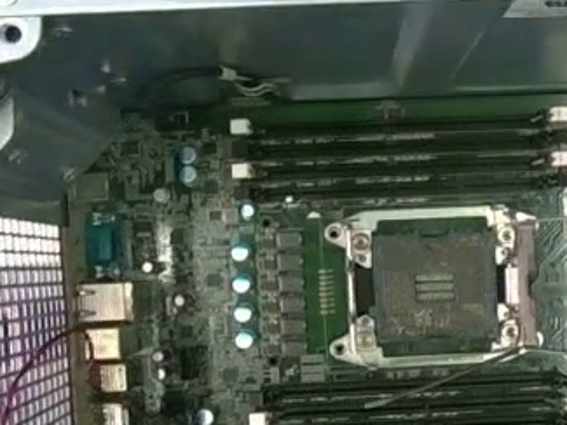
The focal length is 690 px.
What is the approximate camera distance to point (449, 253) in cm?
32.7

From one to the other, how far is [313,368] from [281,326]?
0.026 metres

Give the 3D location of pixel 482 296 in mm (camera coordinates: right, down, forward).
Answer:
(96, 41, 324)

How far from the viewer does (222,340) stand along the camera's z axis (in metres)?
0.336

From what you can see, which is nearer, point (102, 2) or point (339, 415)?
point (102, 2)

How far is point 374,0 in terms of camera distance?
0.189 m

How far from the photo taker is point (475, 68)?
29.7 cm

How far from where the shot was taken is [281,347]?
0.333m

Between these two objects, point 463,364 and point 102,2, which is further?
point 463,364

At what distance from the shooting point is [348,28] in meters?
0.248

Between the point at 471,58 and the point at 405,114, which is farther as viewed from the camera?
the point at 405,114

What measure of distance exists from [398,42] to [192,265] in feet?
0.486

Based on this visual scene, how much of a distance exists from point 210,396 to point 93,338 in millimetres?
63

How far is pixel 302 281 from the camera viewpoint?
13.01 inches

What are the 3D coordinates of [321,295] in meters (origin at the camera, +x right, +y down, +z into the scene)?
(0.019, 0.040, 0.334)

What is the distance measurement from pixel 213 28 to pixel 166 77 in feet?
0.180

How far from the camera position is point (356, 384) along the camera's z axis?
1.069 ft

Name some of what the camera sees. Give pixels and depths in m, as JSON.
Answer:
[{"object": "open cpu socket", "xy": [426, 286], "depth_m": 0.327}]
